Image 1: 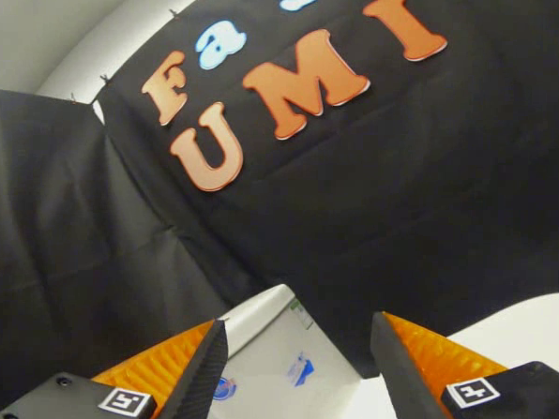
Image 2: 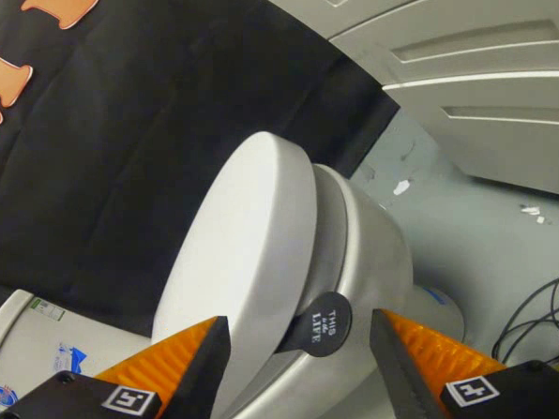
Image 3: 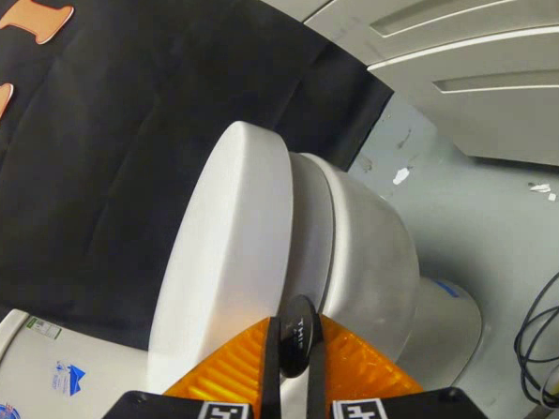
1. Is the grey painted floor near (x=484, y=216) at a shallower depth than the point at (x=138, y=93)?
Yes
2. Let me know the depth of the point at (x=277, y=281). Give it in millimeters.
154 millimeters
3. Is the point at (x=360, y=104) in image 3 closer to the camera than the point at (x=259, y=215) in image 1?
Yes
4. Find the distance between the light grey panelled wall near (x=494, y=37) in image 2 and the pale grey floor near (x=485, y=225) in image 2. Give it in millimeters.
444 millimeters
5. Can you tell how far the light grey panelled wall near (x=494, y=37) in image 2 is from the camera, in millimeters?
174 millimeters
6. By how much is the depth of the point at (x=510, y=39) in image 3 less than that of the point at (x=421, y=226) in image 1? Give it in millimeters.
746 millimeters
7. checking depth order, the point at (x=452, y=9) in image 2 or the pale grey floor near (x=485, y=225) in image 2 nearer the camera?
The point at (x=452, y=9) in image 2
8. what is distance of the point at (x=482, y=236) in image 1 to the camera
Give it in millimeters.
828 millimeters
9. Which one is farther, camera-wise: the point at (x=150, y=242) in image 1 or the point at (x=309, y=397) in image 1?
The point at (x=150, y=242) in image 1
